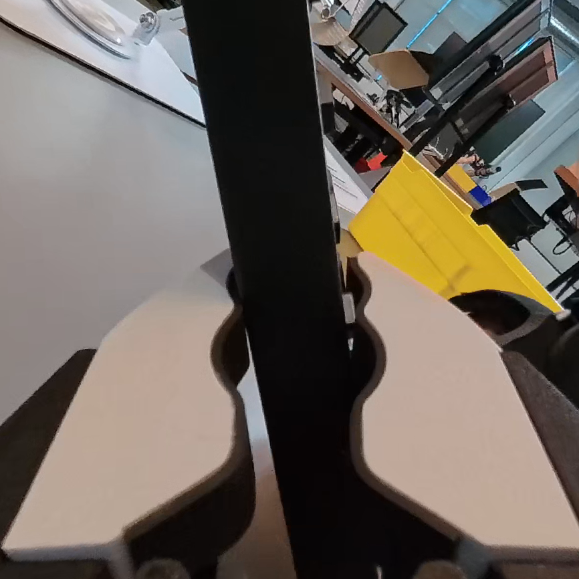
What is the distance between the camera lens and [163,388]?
0.086 meters

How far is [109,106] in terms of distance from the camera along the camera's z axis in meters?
0.367

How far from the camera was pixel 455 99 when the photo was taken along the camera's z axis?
1290mm

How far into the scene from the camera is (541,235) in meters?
4.712

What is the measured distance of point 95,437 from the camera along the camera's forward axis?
0.078 m

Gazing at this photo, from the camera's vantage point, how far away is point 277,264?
4.01 inches

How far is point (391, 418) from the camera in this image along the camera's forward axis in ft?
0.261

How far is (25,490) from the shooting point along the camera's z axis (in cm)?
7.1

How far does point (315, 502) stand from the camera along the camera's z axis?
11.9 centimetres
